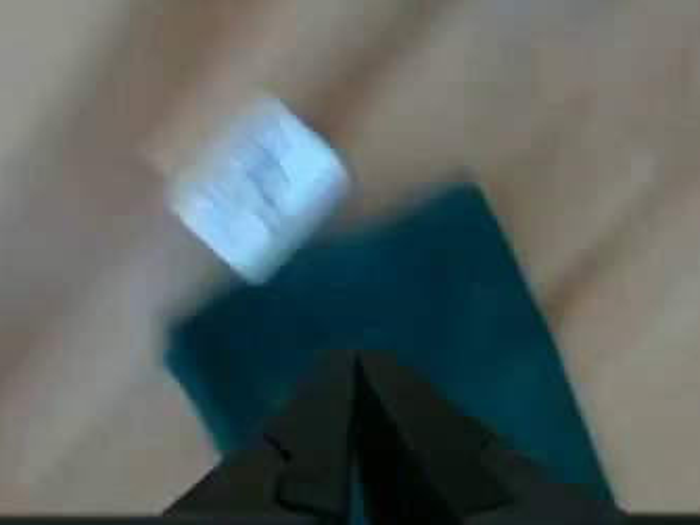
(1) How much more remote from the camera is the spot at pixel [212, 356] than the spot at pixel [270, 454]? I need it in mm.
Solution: Roughly 171 millimeters.
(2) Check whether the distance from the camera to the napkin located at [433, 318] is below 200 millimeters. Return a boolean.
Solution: False
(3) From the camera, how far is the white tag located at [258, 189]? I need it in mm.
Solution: Roughly 229 millimeters.
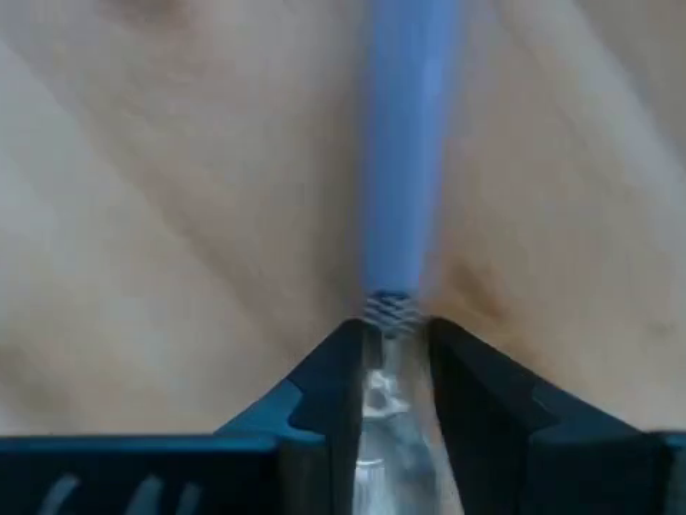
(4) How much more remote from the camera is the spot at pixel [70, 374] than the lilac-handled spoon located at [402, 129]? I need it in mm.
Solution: Roughly 34 millimeters.
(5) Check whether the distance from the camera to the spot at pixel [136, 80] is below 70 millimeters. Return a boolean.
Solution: False
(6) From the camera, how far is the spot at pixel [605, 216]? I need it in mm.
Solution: Roughly 91 millimeters.
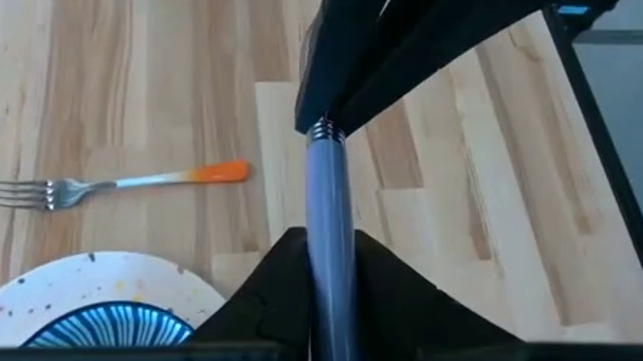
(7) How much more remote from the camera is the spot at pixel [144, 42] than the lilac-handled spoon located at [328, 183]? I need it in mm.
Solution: Roughly 277 millimeters.
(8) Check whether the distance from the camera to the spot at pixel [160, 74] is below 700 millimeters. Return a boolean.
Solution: True
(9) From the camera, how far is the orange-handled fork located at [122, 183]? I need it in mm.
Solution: Roughly 324 millimeters.
